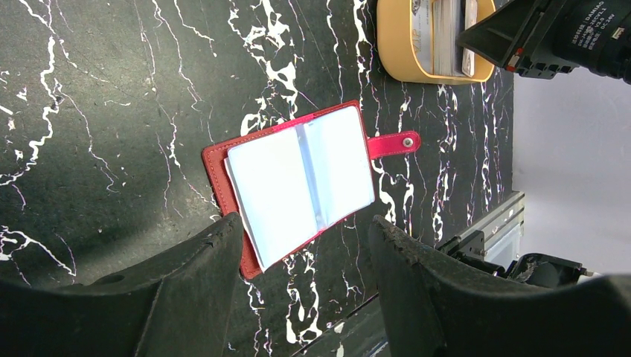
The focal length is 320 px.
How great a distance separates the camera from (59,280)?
0.172m

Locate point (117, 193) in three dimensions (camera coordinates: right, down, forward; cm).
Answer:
(-11.2, 0.7, 18.6)

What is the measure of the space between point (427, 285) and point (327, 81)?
0.767 ft

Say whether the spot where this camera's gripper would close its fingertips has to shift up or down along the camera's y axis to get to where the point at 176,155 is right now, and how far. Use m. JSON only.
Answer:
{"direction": "up", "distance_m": 0.035}

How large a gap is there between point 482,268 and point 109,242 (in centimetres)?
43.7

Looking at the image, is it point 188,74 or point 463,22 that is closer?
point 188,74

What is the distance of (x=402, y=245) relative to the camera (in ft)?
0.335

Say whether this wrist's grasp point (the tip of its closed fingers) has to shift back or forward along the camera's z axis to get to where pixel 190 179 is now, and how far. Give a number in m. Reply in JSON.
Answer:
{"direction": "forward", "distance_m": 0.064}

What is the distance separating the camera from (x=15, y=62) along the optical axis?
153 millimetres

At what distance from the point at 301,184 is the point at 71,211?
0.505ft

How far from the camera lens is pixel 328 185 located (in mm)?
282

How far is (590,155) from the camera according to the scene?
0.528 meters

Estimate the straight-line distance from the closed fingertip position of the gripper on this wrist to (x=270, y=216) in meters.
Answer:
0.102

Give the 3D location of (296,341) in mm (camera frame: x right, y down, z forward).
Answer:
(-12, 145, 290)

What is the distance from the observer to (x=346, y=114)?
11.28 inches

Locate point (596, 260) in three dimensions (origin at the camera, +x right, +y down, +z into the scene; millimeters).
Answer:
(514, 142, 570)

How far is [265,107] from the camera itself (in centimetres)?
24.4

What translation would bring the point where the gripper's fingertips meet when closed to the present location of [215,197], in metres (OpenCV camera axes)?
(-0.064, -0.007, 0.076)

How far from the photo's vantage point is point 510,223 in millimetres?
612

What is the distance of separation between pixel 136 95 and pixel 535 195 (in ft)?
2.264

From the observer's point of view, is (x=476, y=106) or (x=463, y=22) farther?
(x=476, y=106)

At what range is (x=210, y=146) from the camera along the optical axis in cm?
21.9

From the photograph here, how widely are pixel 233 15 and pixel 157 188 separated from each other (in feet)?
0.420

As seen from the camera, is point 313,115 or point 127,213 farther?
point 313,115

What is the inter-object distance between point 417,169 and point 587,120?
36.0 centimetres

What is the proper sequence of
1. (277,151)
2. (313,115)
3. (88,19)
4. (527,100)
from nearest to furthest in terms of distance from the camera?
(88,19), (277,151), (313,115), (527,100)

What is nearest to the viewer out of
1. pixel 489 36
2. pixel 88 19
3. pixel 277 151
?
pixel 88 19
